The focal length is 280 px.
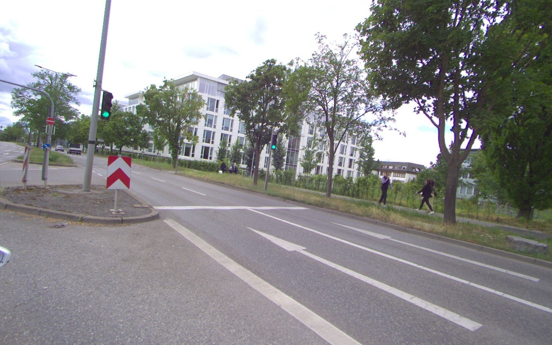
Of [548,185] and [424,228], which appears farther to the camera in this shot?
[548,185]

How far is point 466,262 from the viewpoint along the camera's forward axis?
19.6ft

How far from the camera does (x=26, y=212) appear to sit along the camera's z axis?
19.8ft

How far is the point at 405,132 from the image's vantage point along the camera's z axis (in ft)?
46.6

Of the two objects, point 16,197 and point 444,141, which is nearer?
point 16,197

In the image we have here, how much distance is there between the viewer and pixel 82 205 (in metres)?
7.17

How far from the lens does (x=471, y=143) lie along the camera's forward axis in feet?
32.0

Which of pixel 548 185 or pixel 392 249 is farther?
pixel 548 185

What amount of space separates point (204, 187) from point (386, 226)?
11.5 meters

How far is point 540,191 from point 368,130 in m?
7.97

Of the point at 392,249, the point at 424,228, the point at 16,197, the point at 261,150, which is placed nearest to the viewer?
the point at 392,249

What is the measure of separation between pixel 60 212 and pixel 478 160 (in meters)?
54.2

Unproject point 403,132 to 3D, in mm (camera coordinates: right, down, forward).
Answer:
(6330, -2289, 14190)

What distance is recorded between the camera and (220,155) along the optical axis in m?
59.9

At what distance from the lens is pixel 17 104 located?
126 feet

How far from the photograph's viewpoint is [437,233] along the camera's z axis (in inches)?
334

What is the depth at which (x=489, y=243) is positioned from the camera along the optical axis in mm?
7532

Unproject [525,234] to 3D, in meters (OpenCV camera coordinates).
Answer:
(9.39, 1.98, 10.73)

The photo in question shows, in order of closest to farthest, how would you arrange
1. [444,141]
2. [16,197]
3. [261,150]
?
[16,197] → [444,141] → [261,150]

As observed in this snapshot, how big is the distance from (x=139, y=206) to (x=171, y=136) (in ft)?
98.2

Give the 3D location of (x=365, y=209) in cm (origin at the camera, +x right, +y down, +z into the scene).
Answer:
(347, 111, 1121)

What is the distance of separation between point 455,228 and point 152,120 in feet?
106

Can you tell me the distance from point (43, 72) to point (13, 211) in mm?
44316
